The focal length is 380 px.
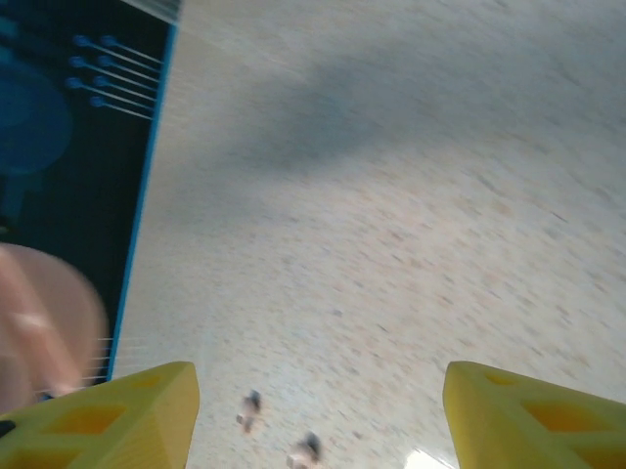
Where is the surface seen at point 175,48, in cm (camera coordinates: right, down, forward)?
(-24.2, -33.2, 66.1)

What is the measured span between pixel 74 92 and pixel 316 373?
0.664 meters

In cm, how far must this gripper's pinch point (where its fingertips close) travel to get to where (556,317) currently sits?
11.8

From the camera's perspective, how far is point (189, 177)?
51.1 cm

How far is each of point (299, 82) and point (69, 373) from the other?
295mm

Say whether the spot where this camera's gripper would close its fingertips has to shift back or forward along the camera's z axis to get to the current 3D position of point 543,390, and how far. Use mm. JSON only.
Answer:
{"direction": "back", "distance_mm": 20}

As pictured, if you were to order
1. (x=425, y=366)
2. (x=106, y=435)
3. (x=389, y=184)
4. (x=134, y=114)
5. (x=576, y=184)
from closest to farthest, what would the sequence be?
(x=106, y=435) → (x=576, y=184) → (x=425, y=366) → (x=389, y=184) → (x=134, y=114)

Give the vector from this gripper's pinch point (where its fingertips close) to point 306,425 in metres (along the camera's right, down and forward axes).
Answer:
(-0.007, 0.095, 0.170)

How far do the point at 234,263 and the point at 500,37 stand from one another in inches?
11.15

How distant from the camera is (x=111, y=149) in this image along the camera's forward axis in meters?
0.695

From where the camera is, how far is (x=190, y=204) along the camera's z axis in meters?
0.492

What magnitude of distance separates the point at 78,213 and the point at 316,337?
594 millimetres

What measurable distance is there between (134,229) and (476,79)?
2.243 ft

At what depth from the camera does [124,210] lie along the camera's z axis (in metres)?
0.719

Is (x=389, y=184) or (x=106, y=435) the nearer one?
(x=106, y=435)

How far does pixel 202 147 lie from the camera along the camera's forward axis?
1.602 ft

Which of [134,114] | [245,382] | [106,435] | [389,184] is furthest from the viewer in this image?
[134,114]

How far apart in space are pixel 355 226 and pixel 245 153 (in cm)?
18.7

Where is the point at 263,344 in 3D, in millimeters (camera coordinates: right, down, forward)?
(-42, 88, 317)

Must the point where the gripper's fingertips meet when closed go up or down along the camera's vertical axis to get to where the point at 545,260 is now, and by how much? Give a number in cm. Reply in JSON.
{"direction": "up", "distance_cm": 2.5}

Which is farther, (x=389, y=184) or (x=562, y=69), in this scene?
(x=389, y=184)

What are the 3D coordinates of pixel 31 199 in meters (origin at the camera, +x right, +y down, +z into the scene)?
(-0.471, -0.065, 0.631)

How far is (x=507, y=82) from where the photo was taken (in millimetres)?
188

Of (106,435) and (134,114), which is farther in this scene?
(134,114)

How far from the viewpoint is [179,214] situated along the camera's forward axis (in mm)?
519

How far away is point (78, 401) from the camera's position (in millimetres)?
72

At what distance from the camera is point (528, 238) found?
0.170m
